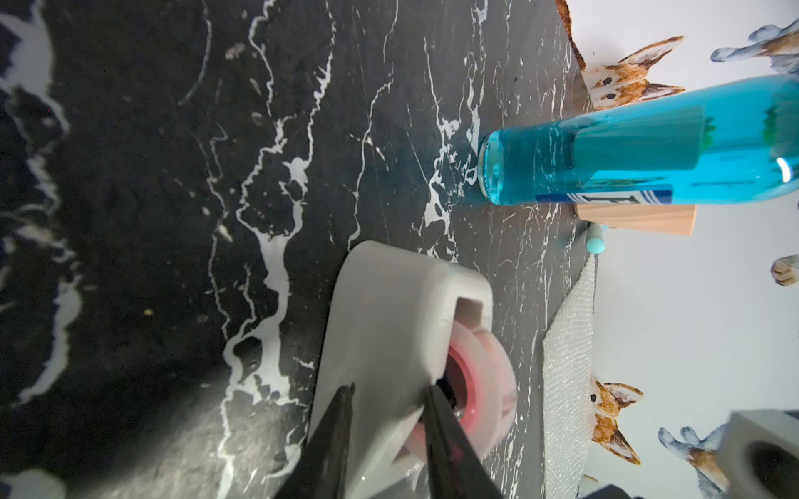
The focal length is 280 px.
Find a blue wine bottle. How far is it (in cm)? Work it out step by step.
Position in the image: (703, 146)
Endpoints: (635, 104), (647, 203)
Size in the image = sqrt((647 - 635)^2 + (203 - 104)^2) = 100 px
Real size: about 4.9 cm
Depth = focal length * real size / size in the image = 280 * 4.9 / 100 = 13.7 cm
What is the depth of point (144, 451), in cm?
7.9
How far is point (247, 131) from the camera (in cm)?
9.2
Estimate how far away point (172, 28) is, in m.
0.076
